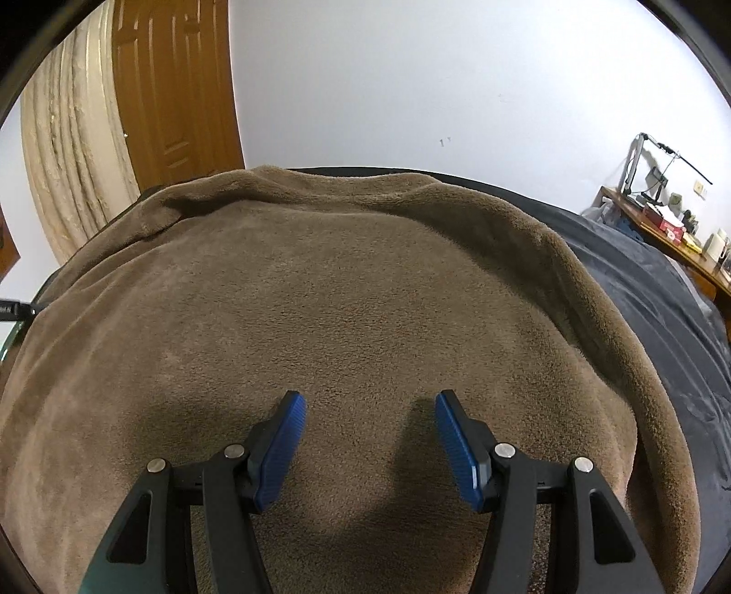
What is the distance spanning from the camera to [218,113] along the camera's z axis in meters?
1.152

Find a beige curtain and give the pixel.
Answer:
(69, 137)

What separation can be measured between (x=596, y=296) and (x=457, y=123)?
1.411m

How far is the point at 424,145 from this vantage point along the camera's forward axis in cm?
124.8

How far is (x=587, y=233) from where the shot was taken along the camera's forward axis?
274 millimetres

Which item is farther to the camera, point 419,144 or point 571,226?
point 419,144

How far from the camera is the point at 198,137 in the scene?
44.00 inches

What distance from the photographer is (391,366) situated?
15.4cm

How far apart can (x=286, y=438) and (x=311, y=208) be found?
21.3cm

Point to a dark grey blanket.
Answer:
(663, 311)

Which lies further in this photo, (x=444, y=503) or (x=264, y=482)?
(x=444, y=503)

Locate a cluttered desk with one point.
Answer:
(663,224)

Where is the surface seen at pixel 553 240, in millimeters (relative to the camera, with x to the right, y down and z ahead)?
(126, -56, 158)

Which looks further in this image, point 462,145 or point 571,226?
point 462,145

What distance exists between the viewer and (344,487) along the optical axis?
112 mm

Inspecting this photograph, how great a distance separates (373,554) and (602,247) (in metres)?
0.382

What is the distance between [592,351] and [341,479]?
165 mm

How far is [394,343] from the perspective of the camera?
0.163 meters

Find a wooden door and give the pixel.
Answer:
[174,92]

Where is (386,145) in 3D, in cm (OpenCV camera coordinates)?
(9.4, -94.2, 130.3)

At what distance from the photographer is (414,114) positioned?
1.142 m
